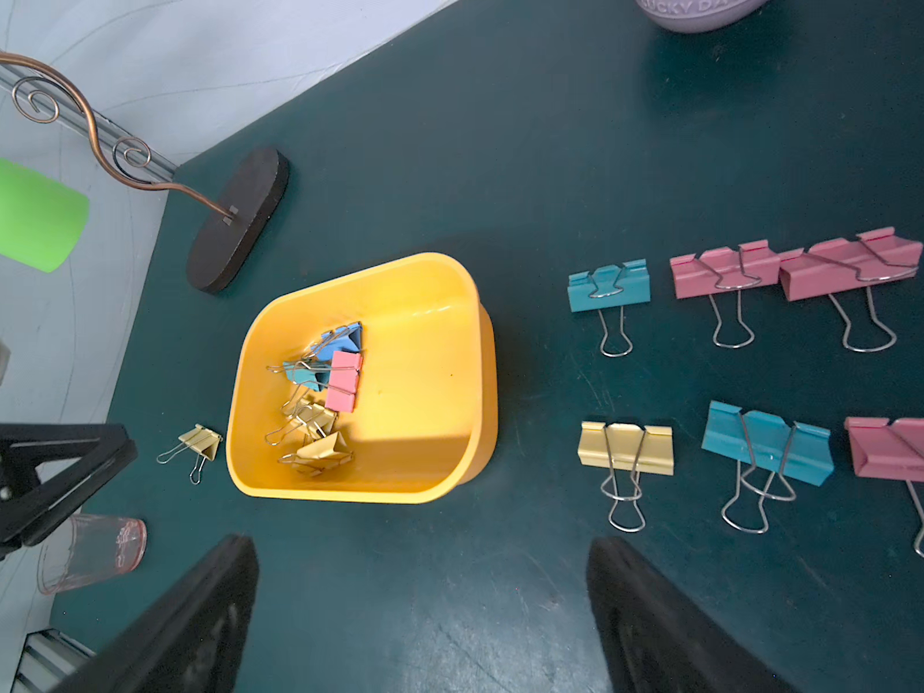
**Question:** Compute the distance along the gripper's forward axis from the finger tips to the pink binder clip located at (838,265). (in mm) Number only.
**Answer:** 142

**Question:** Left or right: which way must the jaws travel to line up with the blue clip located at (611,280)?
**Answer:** right

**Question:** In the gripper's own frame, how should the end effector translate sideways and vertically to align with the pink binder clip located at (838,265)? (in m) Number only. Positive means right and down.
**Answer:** (0.228, -0.027)

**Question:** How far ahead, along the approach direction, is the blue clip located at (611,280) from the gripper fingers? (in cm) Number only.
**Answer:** 19.5

